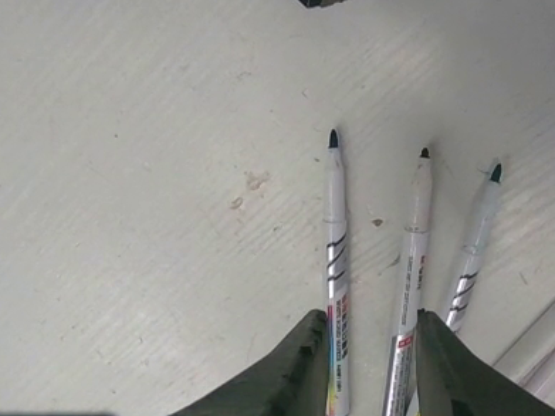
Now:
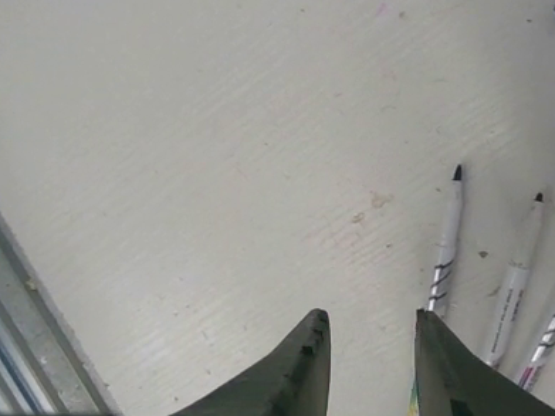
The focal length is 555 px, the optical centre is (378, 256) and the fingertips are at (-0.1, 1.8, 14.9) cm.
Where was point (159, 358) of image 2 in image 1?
[57, 385]
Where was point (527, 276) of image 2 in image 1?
[426, 239]
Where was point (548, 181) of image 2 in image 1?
[432, 133]
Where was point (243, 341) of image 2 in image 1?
[143, 353]
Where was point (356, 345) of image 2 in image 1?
[263, 337]
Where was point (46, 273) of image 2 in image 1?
out of view
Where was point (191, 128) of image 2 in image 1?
[26, 129]
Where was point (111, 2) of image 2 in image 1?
out of view
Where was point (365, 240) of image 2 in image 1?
[249, 226]
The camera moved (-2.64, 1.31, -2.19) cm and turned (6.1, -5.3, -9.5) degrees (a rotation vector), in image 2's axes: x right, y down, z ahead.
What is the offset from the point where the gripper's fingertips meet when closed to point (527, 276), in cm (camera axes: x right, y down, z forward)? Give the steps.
In image 1: (426, 239)
Lens distortion: small
Without the rotation = (426, 239) rotated by (-6.1, 5.3, 9.5) degrees = (476, 311)
Parallax in x = 476 - 527 = -51 px
Pixels from centre = 476 - 378 = 98 px
Depth = (focal length · move right - pixels from centre · move ahead) / parallax = (555 · (-2.64) - 98 · (-2.19)) / (-51) = (-1465.2 - (-214.62)) / (-51) = -1250.58 / (-51) = 24.5 cm
Right of the camera = (x - centre x) · depth / focal length = (527 - 378) · 24.5 / 555 = 6.6 cm
Down from the camera = (y - centre y) · depth / focal length = (276 - 256) · 24.5 / 555 = 0.9 cm
Offset = (right, down, depth) - fingertips = (6.6, 0.9, 24.5) - (-0.1, 1.8, 14.9) = (6.7, -0.9, 9.6) cm
Would closing now pinch that exact spot? no
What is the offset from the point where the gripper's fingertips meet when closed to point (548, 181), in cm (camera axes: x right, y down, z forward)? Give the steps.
In image 1: (432, 133)
Lens distortion: small
Without the rotation = (432, 133) rotated by (-6.1, 5.3, 9.5) degrees = (498, 207)
Parallax in x = 498 - 548 = -50 px
Pixels from centre = 498 - 378 = 120 px
Depth = (focal length · move right - pixels from centre · move ahead) / parallax = (555 · (-2.64) - 120 · (-2.19)) / (-50) = (-1465.2 - (-262.8)) / (-50) = -1202.4 / (-50) = 24.0 cm
Right of the camera = (x - centre x) · depth / focal length = (548 - 378) · 24.0 / 555 = 7.4 cm
Down from the camera = (y - centre y) · depth / focal length = (181 - 256) · 24.0 / 555 = -3.2 cm
Offset = (right, down, depth) - fingertips = (7.4, -3.2, 24.0) - (-0.1, 1.8, 14.9) = (7.5, -5.0, 9.1) cm
Would closing now pinch that exact spot? no
